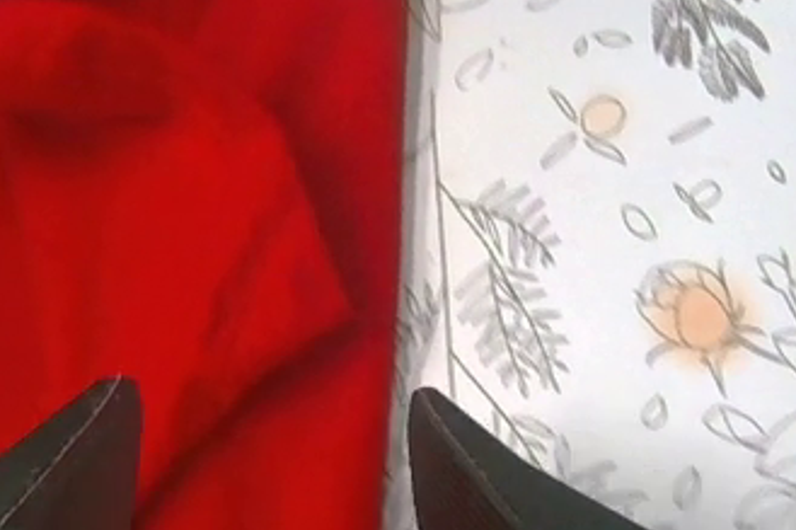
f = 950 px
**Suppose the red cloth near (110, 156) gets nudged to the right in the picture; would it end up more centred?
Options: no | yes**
yes

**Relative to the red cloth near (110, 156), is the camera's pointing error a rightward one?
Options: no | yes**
yes

